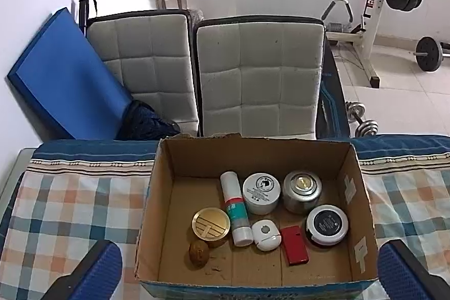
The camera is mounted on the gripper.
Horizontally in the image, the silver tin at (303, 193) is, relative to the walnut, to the right.
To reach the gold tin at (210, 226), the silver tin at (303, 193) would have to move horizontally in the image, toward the left.
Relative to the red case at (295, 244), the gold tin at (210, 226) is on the left in the image.
